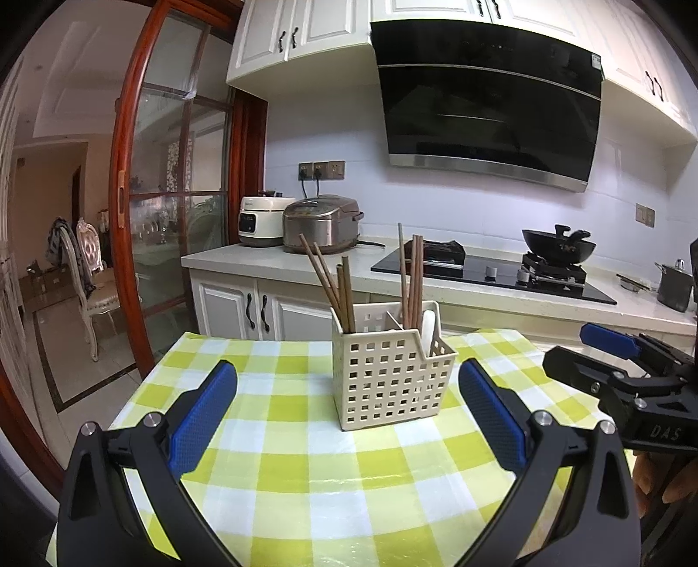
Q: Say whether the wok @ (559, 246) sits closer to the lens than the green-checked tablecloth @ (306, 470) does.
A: No
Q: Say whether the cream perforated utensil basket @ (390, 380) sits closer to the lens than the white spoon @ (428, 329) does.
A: Yes
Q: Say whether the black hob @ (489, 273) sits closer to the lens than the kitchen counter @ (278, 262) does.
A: Yes
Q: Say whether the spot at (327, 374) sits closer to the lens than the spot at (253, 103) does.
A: Yes
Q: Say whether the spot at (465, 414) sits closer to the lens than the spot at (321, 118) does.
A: Yes
